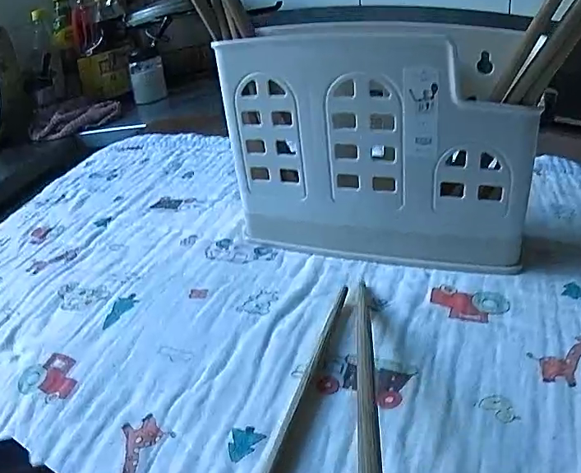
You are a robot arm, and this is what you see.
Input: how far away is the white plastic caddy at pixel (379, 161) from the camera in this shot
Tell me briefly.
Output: Approximately 28.9 centimetres.
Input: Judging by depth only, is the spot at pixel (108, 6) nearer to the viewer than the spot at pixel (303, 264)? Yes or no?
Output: No
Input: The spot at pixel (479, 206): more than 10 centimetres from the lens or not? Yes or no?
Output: Yes
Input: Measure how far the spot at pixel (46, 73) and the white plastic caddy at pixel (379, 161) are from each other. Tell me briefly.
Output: 87.1 centimetres or so.
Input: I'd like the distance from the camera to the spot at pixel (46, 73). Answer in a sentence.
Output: It's roughly 90.1 centimetres from the lens.
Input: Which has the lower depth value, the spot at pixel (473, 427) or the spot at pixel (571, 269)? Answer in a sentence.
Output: The spot at pixel (473, 427) is closest.
